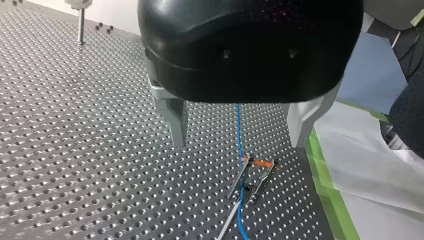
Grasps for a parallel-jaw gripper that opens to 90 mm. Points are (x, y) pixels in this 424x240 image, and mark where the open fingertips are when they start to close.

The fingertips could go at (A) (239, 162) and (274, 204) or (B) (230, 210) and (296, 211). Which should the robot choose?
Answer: A

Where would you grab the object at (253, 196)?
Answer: [[220, 178], [281, 181]]

